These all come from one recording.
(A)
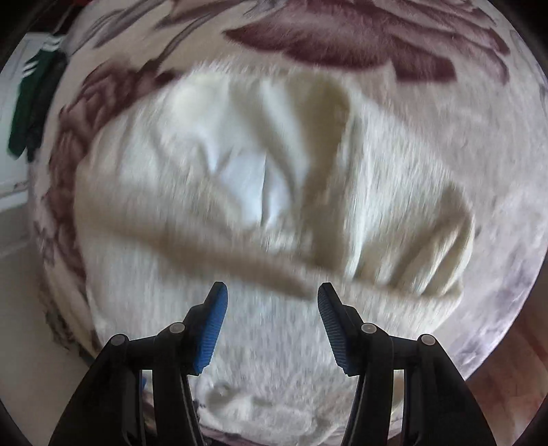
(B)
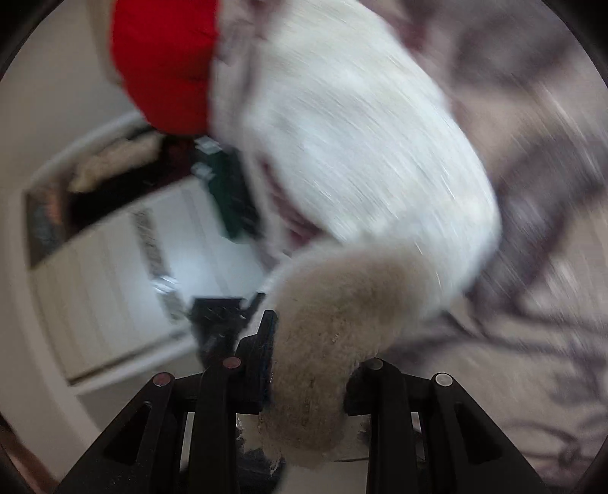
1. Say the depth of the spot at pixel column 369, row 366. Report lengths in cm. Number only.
8.3
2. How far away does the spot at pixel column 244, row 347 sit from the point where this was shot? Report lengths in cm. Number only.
9.5
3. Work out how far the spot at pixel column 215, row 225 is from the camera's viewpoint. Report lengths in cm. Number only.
159.6
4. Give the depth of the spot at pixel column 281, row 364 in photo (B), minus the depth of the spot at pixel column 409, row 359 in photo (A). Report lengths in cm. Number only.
3.6
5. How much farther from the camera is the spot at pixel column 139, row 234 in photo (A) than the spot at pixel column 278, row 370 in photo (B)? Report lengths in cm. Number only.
5.0
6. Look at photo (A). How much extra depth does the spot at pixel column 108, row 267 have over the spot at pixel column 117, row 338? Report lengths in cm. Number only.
8.9
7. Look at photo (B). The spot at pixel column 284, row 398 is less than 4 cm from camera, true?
no
